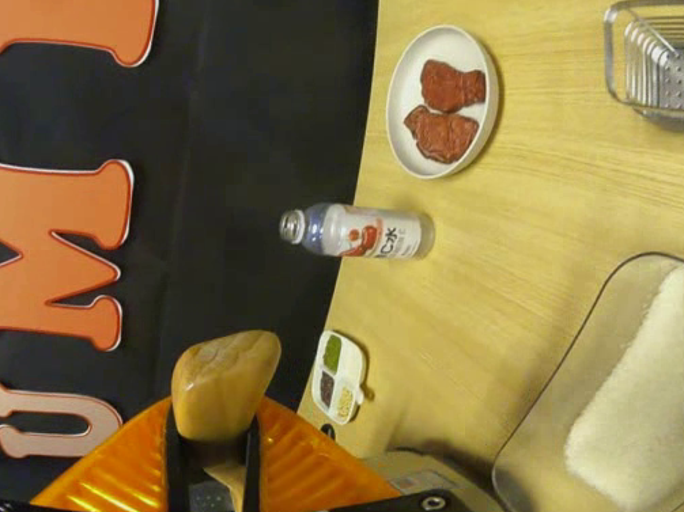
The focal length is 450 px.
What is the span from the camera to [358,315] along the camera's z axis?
0.773 meters

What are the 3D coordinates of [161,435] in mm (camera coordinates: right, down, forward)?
(-43, 56, 100)

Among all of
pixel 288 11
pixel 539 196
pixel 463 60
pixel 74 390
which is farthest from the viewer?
pixel 74 390

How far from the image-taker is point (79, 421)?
2.470 ft

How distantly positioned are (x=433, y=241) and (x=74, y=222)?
0.549m

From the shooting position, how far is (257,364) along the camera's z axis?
106mm

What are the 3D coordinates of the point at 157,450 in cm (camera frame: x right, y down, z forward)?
(-4.1, 5.7, 9.2)

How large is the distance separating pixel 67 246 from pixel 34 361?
11.22 inches

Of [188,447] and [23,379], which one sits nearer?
[188,447]

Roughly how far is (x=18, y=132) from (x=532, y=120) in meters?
0.712

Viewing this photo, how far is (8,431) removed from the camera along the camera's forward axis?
68.6cm

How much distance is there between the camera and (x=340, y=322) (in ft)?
2.734

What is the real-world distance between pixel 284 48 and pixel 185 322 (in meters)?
0.579

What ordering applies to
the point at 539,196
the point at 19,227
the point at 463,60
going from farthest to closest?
the point at 19,227, the point at 463,60, the point at 539,196

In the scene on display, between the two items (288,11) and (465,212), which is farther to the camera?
(288,11)

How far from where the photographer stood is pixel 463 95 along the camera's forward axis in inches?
19.26

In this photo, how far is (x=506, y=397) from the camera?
44.1 cm

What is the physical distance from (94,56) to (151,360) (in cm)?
63.0

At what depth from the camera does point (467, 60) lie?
47.6 centimetres

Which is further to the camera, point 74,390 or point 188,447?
point 74,390

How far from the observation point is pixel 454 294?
546 mm

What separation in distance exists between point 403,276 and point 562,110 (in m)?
0.363

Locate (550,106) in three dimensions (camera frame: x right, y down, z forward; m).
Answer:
(0.224, -0.156, 0.385)
